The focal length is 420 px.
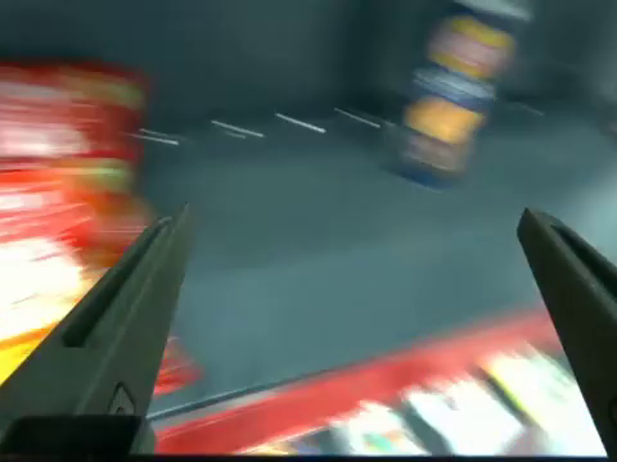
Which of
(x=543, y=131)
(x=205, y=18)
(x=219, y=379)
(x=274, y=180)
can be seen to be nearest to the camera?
(x=219, y=379)

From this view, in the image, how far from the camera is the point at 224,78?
43.0 centimetres

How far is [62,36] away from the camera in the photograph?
1.162 ft

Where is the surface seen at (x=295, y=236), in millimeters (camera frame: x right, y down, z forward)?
(-12, 6, 401)

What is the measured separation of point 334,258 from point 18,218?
0.235 metres

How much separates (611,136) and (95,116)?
69.3 cm

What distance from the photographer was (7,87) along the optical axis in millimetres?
304

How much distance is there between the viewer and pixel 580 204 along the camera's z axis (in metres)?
0.487

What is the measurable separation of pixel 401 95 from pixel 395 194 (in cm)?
14.8

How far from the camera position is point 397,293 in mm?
360

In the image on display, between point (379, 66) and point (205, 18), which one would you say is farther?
point (379, 66)

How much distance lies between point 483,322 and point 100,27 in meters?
0.399

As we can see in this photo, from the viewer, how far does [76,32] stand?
0.356 meters

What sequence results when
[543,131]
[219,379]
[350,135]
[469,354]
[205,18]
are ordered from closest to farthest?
[219,379] < [469,354] < [205,18] < [350,135] < [543,131]

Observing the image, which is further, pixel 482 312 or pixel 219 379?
pixel 482 312

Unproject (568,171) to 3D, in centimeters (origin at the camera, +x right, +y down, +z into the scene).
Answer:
(34.2, -7.8, 54.1)

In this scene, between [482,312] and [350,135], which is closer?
[482,312]

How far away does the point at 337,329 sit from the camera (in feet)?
1.075

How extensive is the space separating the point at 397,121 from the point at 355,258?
24.1 cm

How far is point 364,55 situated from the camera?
18.81 inches

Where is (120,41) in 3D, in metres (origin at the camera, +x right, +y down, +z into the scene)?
(-0.159, -0.161, 0.372)

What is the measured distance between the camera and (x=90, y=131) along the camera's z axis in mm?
328

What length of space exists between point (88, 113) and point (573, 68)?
0.664 m
